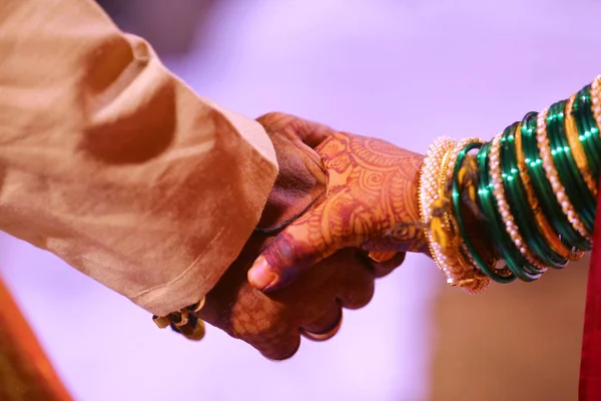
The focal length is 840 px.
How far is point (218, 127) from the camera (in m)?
0.379
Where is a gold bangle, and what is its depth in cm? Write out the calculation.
Location: (427, 216)
Edge pixels: (431, 145), (465, 290)
Size in pixels = √((465 − 431)² + (290 − 145)²) = 149 px
Actual size ≈ 6.8 cm
Distance from the camera = focal length × actual size ÷ size in pixels = 840 × 6.8 ÷ 149 = 38.3 cm
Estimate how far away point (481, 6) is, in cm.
55.9
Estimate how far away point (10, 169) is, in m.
0.364
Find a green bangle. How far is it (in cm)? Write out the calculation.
Location: (523, 204)
Edge pixels: (503, 132), (545, 264)
Size in pixels = √((545 − 503)² + (264 − 132)²) = 139 px
Actual size ≈ 6.0 cm
Distance from the camera = focal length × actual size ÷ size in pixels = 840 × 6.0 ÷ 139 = 36.3 cm
